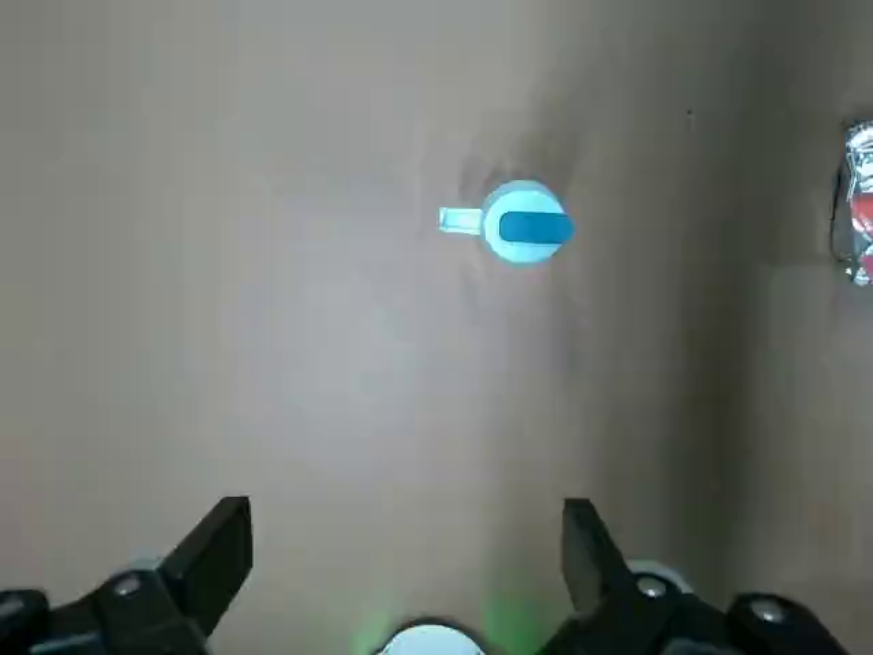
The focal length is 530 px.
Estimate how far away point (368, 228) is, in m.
0.59
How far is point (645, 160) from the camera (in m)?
0.55
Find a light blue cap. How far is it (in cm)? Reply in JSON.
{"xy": [523, 221], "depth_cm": 38.6}
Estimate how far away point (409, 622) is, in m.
0.72
